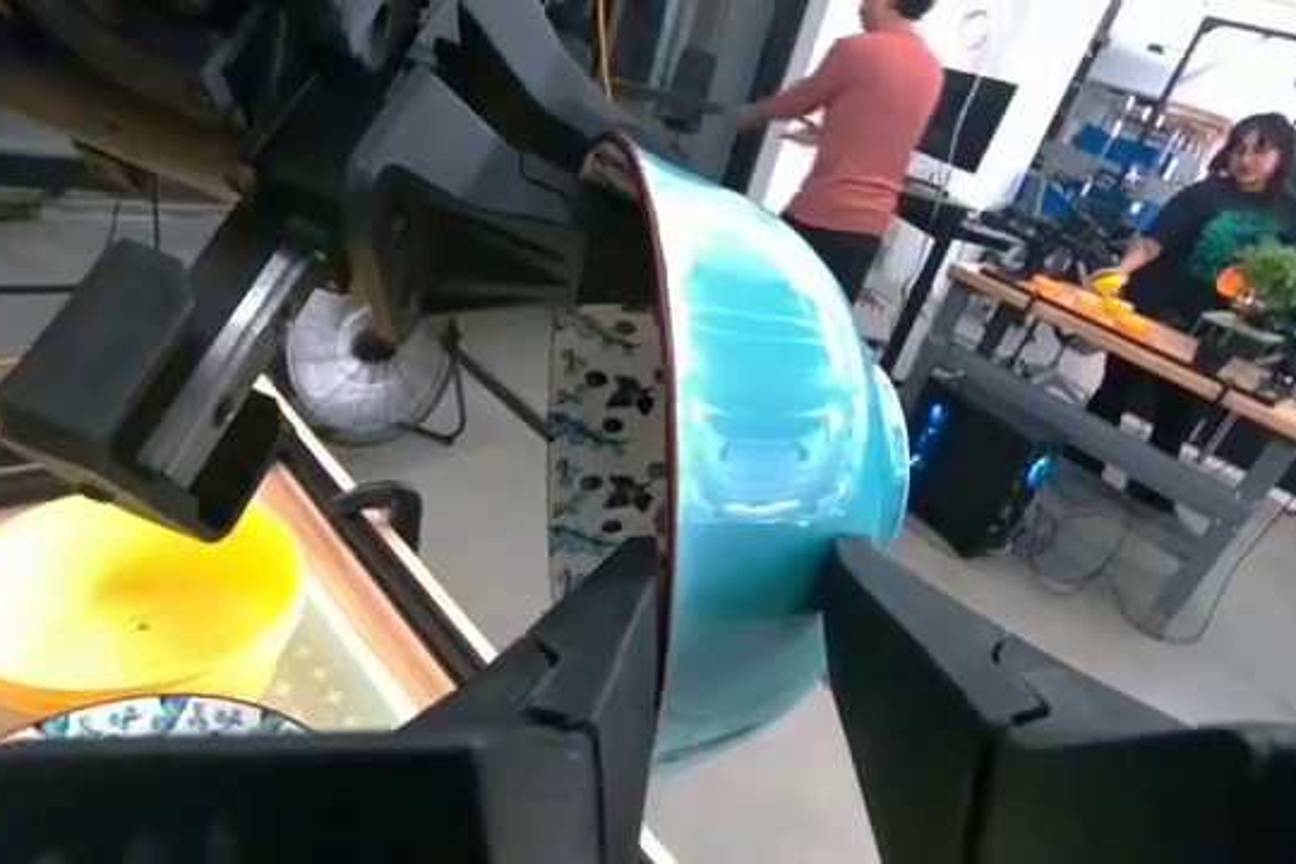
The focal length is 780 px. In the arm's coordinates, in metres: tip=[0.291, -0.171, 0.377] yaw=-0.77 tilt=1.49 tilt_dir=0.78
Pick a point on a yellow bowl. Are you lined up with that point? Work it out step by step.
Yellow bowl: pixel (97, 610)
Going straight down, the gripper lands at: (748, 565)
Gap right in the picture ~ -0.205 m
Gap up in the picture ~ 0.160 m (measured in the arm's xy plane; from this camera angle, the point appears below the landing spot)
Picture right, in the arm's axes = (cos(yaw), sin(yaw)) = (cos(-0.77), sin(-0.77)) = (0.718, -0.696)
Picture up, in the arm's axes = (-sin(yaw), cos(yaw)) = (0.696, 0.718)
Move = gap right * picture right + gap up * picture up = -0.205 * (0.718, -0.696) + 0.160 * (0.696, 0.718) = (-0.036, 0.258) m
New position = tip + move = (0.291, -0.171) + (-0.036, 0.258) = (0.255, 0.087) m
Distance to move = sqrt((-0.036)**2 + 0.258**2) = 0.260 m
Lined up (within 0.02 m)? 0.260 >= 0.02, so no
